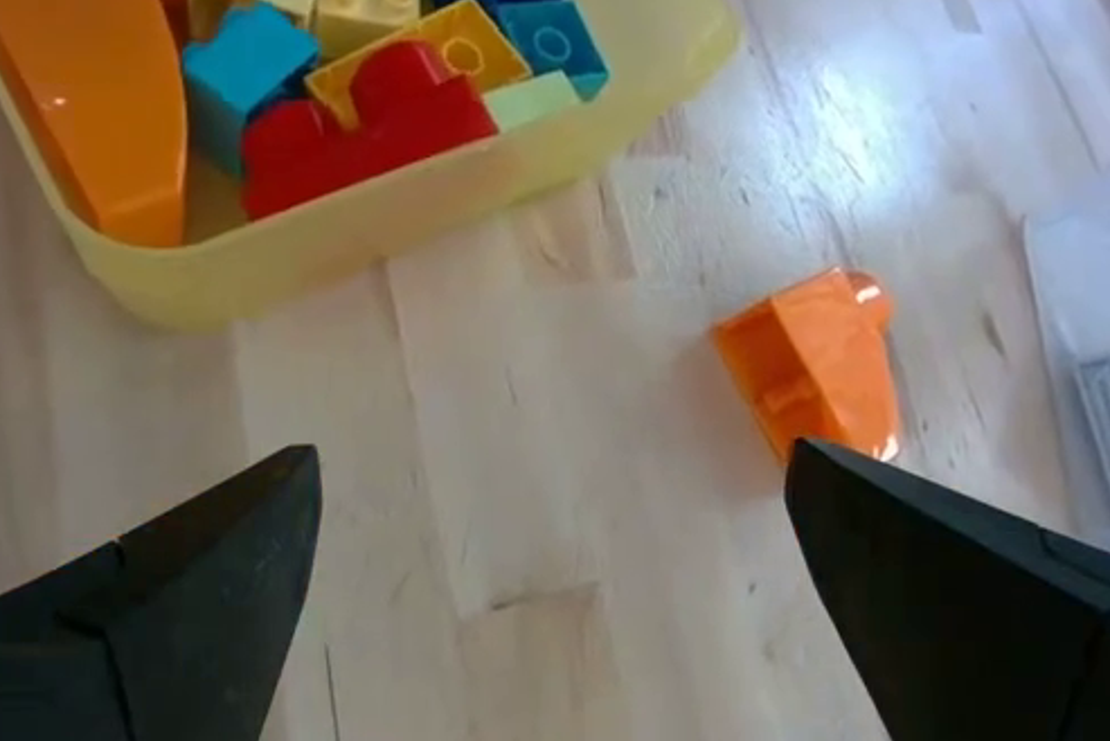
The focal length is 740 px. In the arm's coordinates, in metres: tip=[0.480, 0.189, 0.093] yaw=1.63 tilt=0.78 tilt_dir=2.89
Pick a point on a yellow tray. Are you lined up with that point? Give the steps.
Yellow tray: at (658, 14)
Going straight down, the gripper lands at: (434, 558)
Error right in the image ≈ 0.052 m
Error up in the image ≈ 0.158 m
Image right, in the arm's axes = (cos(yaw), sin(yaw)) = (cos(1.63), sin(1.63)) = (-0.059, 0.998)
Image up, in the arm's axes = (-sin(yaw), cos(yaw)) = (-0.998, -0.059)
Move = error right · image right + error up · image up = 0.052 · (-0.059, 0.998) + 0.158 · (-0.998, -0.059) = (-0.161, 0.043) m
Target = tip + move = (0.480, 0.189) + (-0.161, 0.043) = (0.319, 0.232) m
Distance to move = √((-0.161)² + 0.043²) = 0.167 m
Lined up (within 0.02 m)? 0.167 ≥ 0.02, so no
